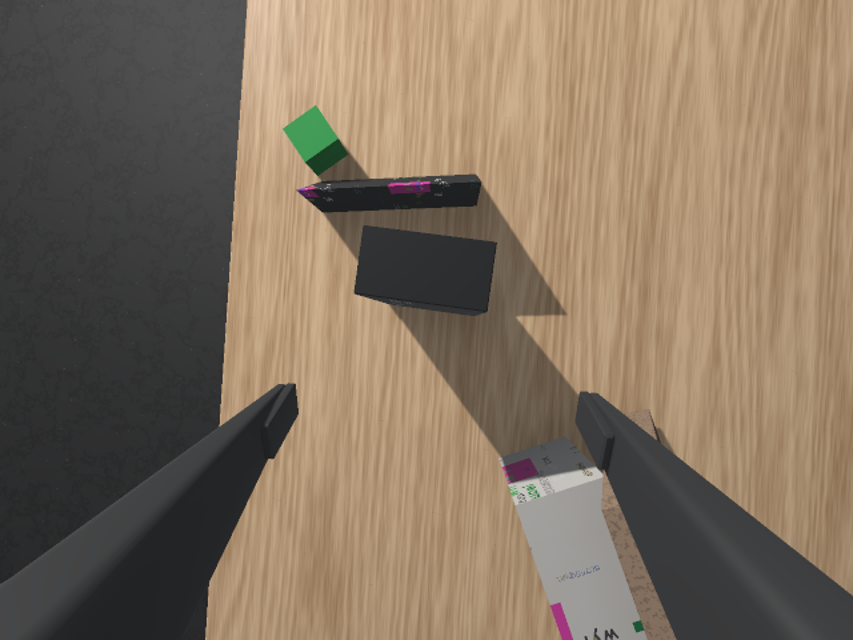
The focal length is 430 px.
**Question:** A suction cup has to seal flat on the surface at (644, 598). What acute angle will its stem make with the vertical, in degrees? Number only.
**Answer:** 21

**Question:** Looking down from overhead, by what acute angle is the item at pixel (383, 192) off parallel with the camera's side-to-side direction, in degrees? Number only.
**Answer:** 2

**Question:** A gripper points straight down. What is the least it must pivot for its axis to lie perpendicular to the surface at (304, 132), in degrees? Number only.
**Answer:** 0

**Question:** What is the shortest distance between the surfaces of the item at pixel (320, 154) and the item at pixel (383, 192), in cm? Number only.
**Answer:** 0.6

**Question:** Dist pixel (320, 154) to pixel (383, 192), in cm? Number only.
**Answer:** 7.6

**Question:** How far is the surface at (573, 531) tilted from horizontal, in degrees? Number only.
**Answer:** 0

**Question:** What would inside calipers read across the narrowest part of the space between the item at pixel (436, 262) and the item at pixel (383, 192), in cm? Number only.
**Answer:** 4.9

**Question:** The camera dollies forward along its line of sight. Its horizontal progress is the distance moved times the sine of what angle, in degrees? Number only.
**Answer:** 3

